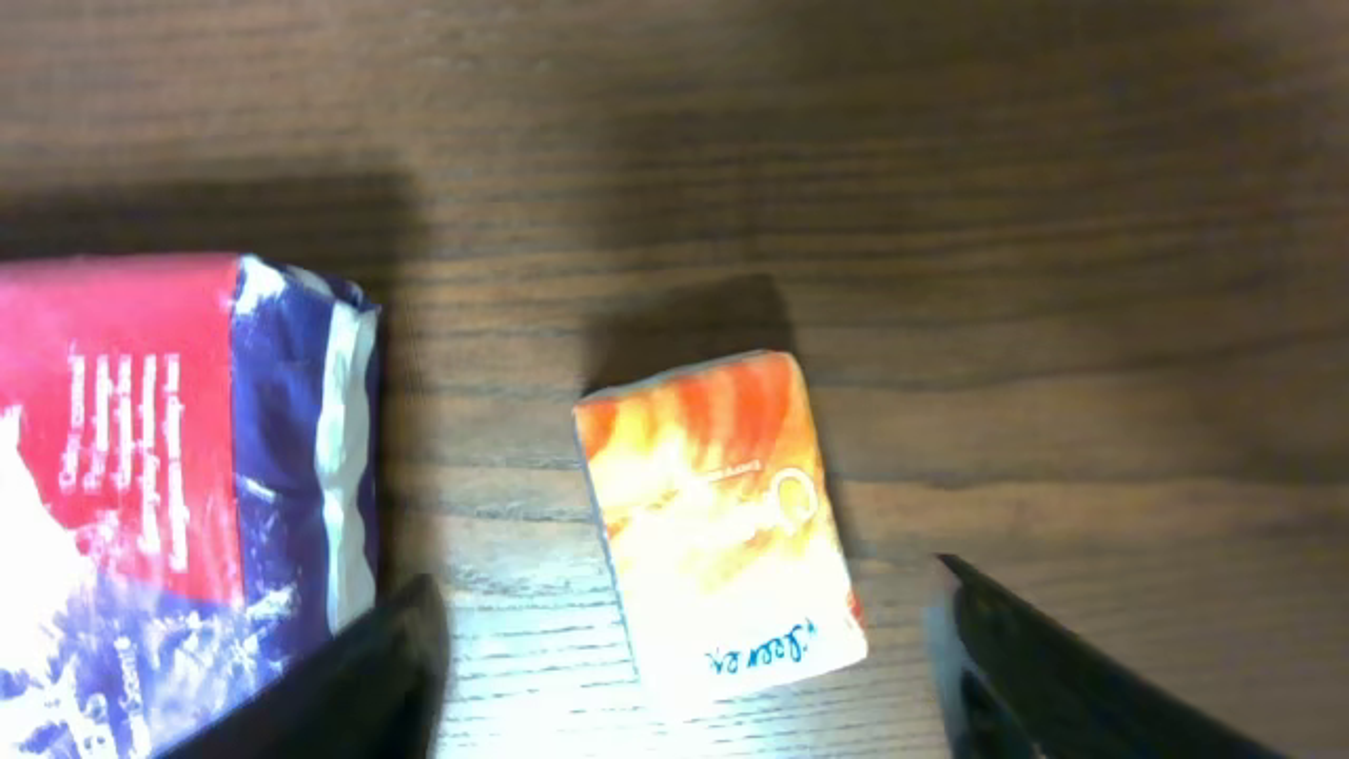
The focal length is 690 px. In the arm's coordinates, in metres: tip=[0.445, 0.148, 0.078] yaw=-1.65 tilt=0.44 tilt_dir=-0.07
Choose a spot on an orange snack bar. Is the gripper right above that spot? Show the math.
Orange snack bar: pixel (705, 466)
Where the gripper would land: (668, 549)
Offset right in the image ≈ 0.008 m
Offset up in the image ≈ 0.018 m
Image right, in the arm's axes = (cos(yaw), sin(yaw)) = (cos(-1.65), sin(-1.65)) = (-0.079, -0.997)
Image up, in the arm's axes = (-sin(yaw), cos(yaw)) = (0.997, -0.079)
Move = offset right × image right + offset up × image up = 0.008 × (-0.079, -0.997) + 0.018 × (0.997, -0.079) = (0.017, -0.009) m
Goal = tip + move = (0.445, 0.148) + (0.017, -0.009) = (0.462, 0.139) m
Distance to move = √(0.017² + (-0.009)²) = 0.019 m
Lined up (within 0.02 m)? 0.019 < 0.02, so yes
